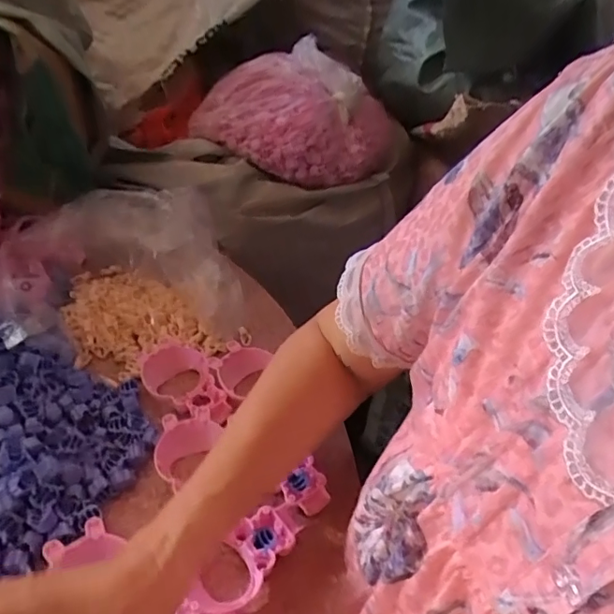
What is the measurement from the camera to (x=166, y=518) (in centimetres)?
29.4

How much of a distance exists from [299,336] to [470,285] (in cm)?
19.6

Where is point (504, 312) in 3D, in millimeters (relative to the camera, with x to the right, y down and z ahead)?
(88, 2, 233)

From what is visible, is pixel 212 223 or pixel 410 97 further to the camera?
pixel 410 97

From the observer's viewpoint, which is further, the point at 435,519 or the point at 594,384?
the point at 435,519

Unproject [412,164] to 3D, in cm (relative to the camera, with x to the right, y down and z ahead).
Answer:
(18.0, -24.4, 89.8)

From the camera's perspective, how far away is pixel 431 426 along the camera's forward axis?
10.54 inches

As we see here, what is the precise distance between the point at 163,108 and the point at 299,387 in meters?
0.754

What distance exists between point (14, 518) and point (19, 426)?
74mm

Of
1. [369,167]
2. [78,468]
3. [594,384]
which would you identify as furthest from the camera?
[369,167]

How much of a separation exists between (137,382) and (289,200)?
36.1 centimetres

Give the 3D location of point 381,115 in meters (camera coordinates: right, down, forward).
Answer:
(0.119, -0.306, 0.840)

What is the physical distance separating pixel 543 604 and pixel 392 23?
3.318 feet

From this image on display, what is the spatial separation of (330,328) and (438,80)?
62.7cm

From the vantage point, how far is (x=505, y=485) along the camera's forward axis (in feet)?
0.704

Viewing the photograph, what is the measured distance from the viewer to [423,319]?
0.321 metres

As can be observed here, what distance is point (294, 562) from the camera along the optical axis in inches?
15.30

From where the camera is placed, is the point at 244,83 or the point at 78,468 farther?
the point at 244,83

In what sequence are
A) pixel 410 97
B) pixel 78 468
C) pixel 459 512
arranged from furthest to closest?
pixel 410 97, pixel 78 468, pixel 459 512

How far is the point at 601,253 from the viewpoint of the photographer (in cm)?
19.5

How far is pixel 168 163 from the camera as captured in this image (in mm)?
762

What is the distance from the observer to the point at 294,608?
0.367 metres

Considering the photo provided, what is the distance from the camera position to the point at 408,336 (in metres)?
0.334
